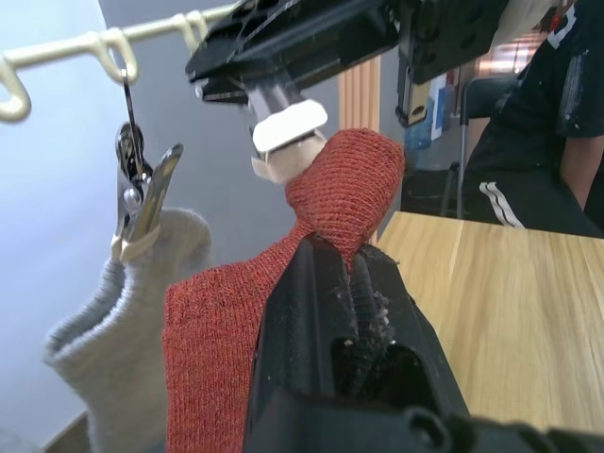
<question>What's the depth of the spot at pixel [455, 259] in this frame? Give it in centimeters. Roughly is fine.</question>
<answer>44 centimeters</answer>
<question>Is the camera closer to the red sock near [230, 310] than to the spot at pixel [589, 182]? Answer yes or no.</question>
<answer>yes</answer>
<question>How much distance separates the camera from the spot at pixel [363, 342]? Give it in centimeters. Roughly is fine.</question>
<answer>6 centimeters</answer>
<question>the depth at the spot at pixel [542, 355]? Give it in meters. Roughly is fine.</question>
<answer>0.31 meters</answer>
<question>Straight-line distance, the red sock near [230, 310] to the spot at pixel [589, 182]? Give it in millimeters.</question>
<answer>997 millimeters</answer>
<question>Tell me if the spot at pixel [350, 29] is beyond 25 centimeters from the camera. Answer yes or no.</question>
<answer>no</answer>
